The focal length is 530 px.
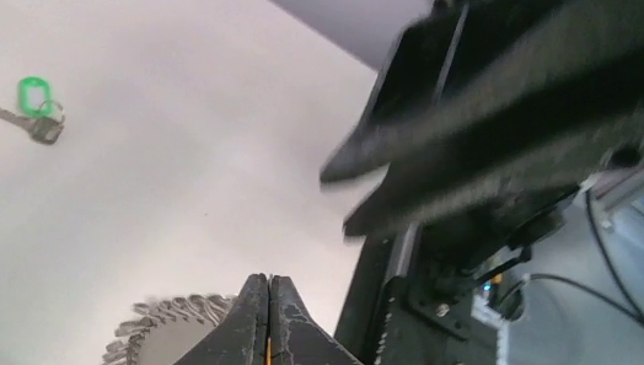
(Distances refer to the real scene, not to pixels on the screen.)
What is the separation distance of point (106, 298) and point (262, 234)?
14.7cm

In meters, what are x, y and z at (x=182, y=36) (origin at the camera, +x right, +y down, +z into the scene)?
(-0.149, -0.155, 0.568)

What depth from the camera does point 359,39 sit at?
0.769 m

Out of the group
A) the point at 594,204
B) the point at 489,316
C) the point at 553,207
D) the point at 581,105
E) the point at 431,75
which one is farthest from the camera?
the point at 594,204

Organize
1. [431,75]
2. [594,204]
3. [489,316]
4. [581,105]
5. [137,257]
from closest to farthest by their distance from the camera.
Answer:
1. [581,105]
2. [431,75]
3. [137,257]
4. [489,316]
5. [594,204]

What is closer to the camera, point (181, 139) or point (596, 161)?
point (596, 161)

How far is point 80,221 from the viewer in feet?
1.215

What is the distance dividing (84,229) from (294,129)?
0.256 m

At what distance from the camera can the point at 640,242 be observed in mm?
793

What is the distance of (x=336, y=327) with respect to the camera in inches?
17.02

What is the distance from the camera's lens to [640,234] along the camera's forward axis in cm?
80.9

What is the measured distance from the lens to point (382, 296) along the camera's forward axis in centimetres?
47.7

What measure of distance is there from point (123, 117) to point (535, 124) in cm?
38.1

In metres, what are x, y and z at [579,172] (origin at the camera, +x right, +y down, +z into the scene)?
(0.072, -0.002, 0.157)

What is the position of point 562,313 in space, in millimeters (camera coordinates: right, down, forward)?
(261, 144, 589)

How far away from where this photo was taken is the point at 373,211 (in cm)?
15.3

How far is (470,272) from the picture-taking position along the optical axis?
1.708ft

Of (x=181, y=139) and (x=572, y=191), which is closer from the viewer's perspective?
(x=572, y=191)

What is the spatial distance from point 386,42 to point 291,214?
375 millimetres

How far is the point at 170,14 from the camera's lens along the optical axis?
1.913 feet

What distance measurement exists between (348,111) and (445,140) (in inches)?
18.97

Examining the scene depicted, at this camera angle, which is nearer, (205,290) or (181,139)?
(205,290)

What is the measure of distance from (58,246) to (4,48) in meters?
0.199
